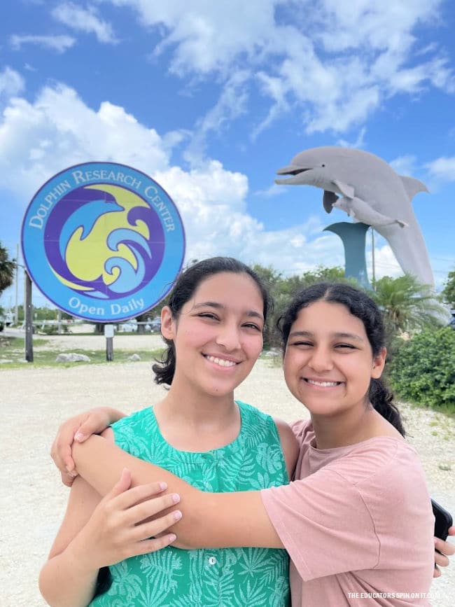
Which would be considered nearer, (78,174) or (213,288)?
(213,288)

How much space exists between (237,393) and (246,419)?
7.21 meters

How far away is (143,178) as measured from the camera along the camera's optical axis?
466 inches

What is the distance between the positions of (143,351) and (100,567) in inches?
616

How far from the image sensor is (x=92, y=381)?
9.60 meters

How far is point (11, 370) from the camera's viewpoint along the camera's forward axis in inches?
436

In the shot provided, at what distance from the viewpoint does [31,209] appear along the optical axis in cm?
1115

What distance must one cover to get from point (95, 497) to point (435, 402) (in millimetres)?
6928

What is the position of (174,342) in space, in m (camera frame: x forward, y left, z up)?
(1.42, 0.17, -0.13)

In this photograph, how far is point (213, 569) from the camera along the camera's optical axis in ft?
3.43

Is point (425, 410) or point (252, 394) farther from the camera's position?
point (252, 394)

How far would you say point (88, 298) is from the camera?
1160 cm

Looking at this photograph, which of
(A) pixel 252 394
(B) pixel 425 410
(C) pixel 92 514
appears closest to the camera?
(C) pixel 92 514

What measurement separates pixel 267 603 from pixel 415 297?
36.9 ft

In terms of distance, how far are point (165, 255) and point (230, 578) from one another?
36.3 feet

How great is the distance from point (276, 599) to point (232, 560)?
0.17 m

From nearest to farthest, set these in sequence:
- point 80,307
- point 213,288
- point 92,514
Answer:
point 92,514, point 213,288, point 80,307

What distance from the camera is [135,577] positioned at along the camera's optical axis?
103 centimetres

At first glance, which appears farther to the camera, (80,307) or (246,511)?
(80,307)

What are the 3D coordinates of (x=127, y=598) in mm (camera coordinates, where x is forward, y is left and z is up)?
(1029, 236, -693)

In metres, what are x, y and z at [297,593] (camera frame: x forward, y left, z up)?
(1.11, -0.18, -0.74)

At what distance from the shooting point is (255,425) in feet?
4.25

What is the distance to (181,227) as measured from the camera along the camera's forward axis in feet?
38.8
